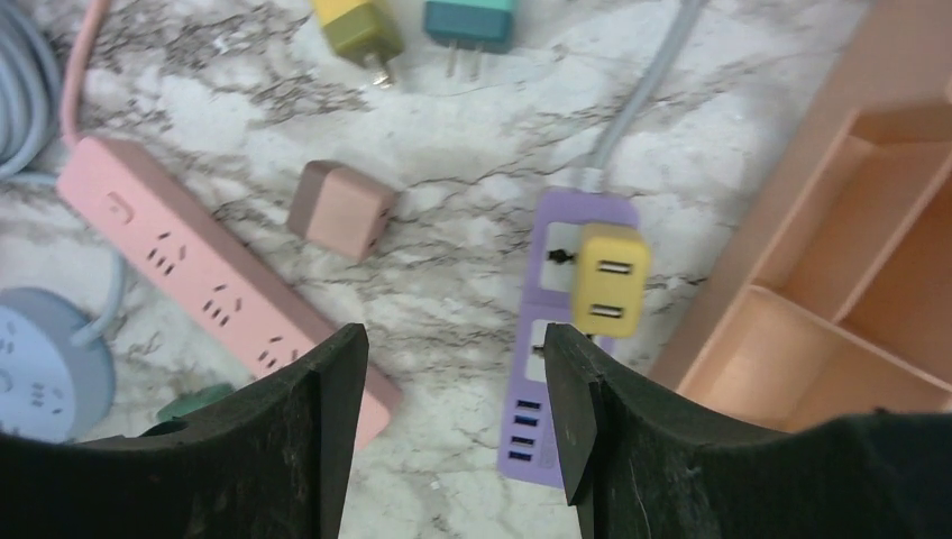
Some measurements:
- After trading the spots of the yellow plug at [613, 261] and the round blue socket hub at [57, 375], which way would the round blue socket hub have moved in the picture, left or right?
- right
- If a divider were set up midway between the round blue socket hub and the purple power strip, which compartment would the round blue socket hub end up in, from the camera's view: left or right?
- left
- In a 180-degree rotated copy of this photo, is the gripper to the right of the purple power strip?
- yes
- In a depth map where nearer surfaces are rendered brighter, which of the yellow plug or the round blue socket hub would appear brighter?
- the yellow plug
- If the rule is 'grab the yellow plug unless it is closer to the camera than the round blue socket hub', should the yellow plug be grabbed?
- no
